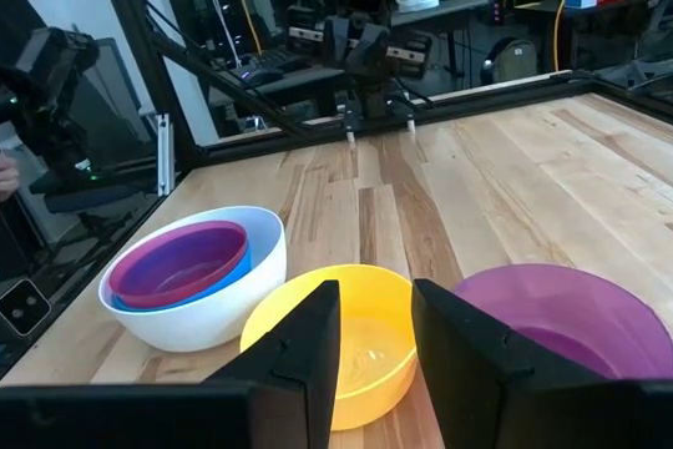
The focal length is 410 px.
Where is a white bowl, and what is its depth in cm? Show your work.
Location: (195, 326)
Edges: (116, 318), (284, 244)
Span in the image = √((284 − 116)² + (318 − 244)²) = 184 px
Actual span ≈ 13.4 cm
Distance = focal length × actual span / span in the image = 410 × 13.4 / 184 = 29.9 cm
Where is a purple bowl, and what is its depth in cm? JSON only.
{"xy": [566, 307], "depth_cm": 26.3}
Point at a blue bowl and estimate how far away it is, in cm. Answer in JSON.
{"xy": [120, 306], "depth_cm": 30.2}
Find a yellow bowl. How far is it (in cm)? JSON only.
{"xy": [378, 338], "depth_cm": 28.9}
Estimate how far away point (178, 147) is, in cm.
72.2
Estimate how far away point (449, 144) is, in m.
0.610
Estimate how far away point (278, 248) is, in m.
0.332
